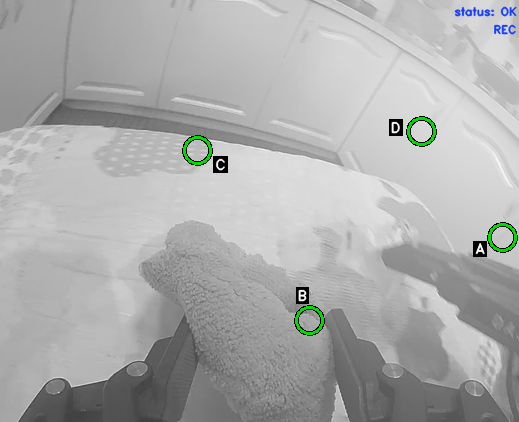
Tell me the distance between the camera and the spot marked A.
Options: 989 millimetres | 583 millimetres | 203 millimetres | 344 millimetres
583 millimetres
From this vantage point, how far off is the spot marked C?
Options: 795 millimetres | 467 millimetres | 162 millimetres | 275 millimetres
275 millimetres
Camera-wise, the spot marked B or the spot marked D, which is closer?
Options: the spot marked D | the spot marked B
the spot marked B
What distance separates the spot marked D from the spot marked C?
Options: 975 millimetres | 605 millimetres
975 millimetres
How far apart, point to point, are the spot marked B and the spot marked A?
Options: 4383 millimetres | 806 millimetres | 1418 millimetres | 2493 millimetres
806 millimetres
